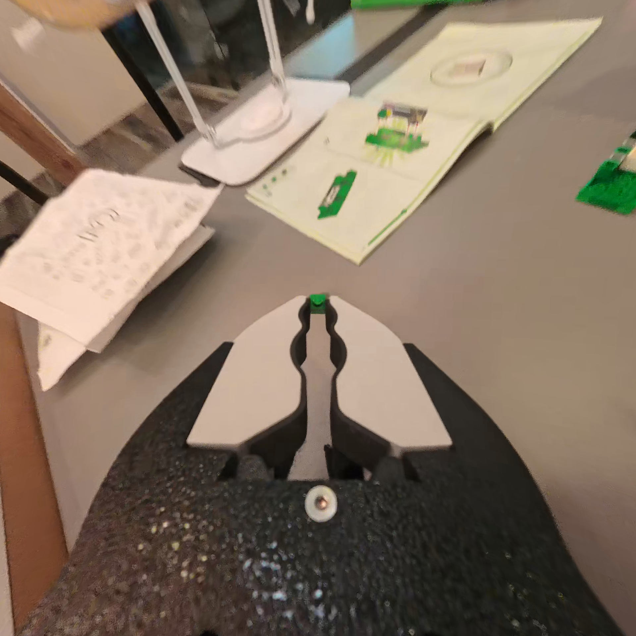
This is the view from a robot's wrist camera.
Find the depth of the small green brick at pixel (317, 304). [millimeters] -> 137 millimeters
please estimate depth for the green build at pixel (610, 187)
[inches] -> 7.4 inches
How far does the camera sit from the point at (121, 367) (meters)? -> 0.234 meters
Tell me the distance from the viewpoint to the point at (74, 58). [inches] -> 92.9 inches
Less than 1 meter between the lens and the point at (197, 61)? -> no
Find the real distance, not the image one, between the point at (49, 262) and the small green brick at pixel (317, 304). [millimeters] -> 295 millimeters
